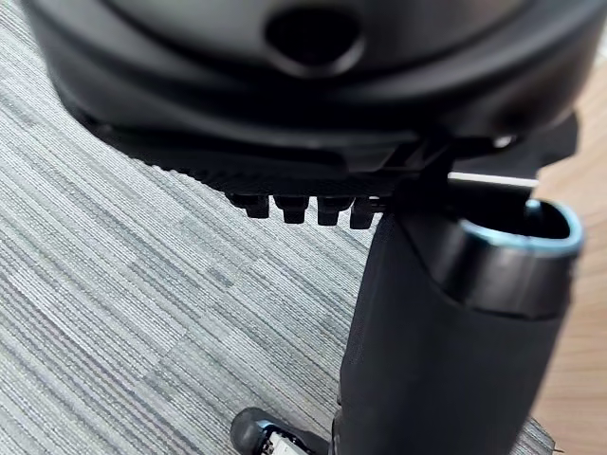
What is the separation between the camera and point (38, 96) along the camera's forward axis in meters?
0.502

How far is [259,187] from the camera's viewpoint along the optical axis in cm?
7.8

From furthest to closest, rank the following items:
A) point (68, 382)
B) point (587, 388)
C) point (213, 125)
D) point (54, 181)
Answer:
point (54, 181)
point (68, 382)
point (587, 388)
point (213, 125)

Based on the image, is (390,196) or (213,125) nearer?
(213,125)

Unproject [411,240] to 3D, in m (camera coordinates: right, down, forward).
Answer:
(0.019, 0.000, 0.055)

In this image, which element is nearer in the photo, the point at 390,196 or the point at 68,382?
the point at 390,196

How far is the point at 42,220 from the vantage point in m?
0.436

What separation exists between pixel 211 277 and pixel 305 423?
10.24 inches

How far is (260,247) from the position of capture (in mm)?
489

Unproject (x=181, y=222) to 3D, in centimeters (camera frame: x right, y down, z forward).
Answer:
(-22.6, -3.3, 47.8)

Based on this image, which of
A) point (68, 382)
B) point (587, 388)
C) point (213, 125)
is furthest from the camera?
point (68, 382)

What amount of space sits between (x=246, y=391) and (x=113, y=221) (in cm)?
33.9

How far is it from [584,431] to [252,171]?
53.1cm

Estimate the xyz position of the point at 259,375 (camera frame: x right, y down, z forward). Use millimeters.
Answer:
(-83, 198, 418)

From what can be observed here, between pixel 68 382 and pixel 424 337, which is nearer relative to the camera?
pixel 424 337

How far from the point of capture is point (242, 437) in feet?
1.222

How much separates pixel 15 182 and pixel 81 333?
27.5 centimetres

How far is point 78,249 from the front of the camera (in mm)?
433

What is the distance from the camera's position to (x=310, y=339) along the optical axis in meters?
0.450

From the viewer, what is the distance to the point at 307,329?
1.494 feet

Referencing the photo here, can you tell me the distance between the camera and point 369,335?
0.066m

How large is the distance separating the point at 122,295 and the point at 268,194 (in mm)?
444

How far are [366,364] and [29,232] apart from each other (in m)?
0.577
